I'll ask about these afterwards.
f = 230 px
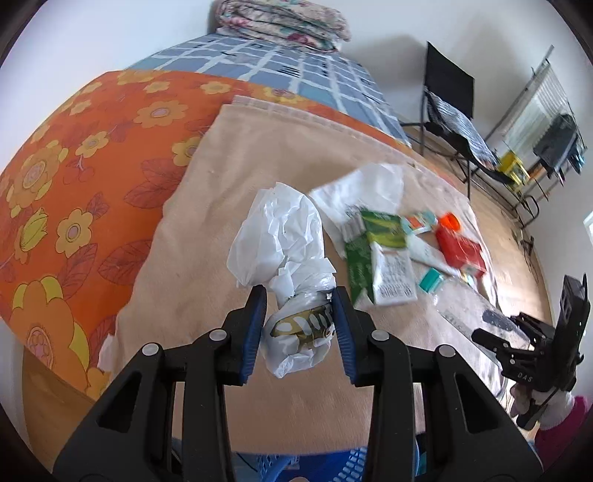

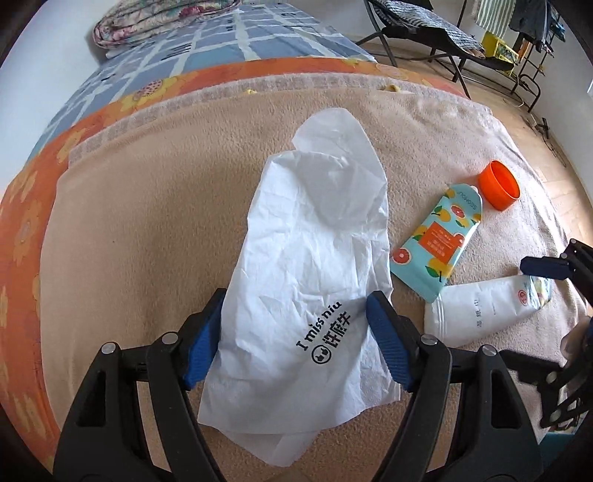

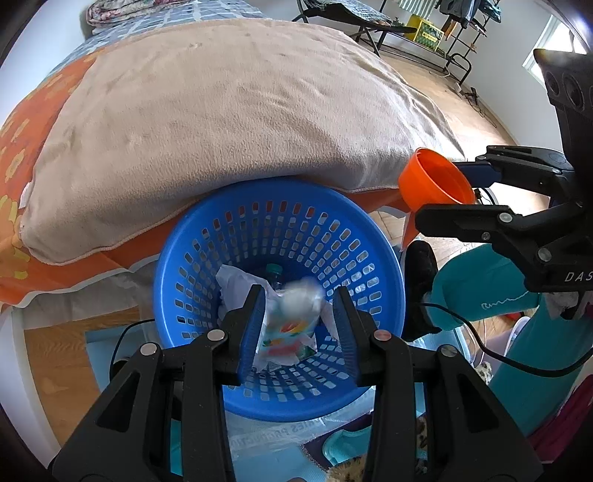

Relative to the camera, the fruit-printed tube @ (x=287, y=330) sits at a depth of 11.8 inches.
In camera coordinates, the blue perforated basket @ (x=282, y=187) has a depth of 9.7 inches.
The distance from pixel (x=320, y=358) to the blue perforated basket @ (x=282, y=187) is 9.9 inches.
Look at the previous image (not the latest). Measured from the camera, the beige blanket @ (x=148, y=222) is 5.2 inches away.
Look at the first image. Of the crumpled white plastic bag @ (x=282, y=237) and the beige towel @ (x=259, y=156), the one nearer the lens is the crumpled white plastic bag.
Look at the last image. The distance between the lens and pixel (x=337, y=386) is 7.6 inches.
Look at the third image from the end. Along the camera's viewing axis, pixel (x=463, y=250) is 12.7 inches out.
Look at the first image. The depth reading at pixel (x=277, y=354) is 3.6 inches.
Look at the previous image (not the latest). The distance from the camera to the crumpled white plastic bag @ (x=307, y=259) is 4.1 inches.
